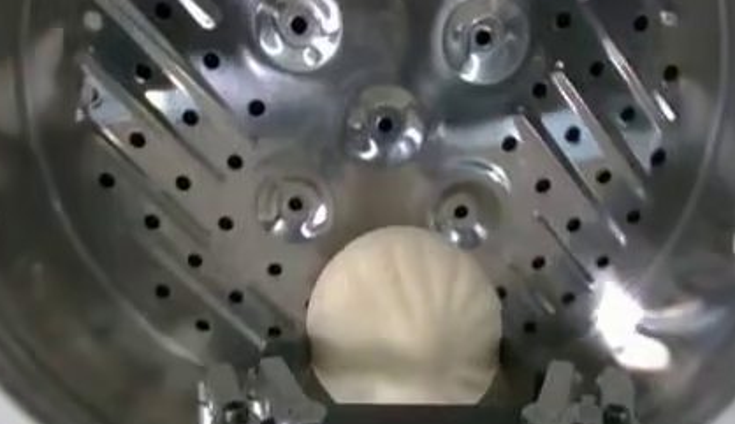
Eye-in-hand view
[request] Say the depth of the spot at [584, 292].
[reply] 26.6 cm
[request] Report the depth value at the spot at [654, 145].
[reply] 24.4 cm
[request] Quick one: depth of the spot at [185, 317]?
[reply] 26.7 cm
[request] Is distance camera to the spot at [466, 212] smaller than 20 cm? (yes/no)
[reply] no
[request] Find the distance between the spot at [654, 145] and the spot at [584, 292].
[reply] 7.3 cm
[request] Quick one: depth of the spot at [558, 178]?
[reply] 24.8 cm
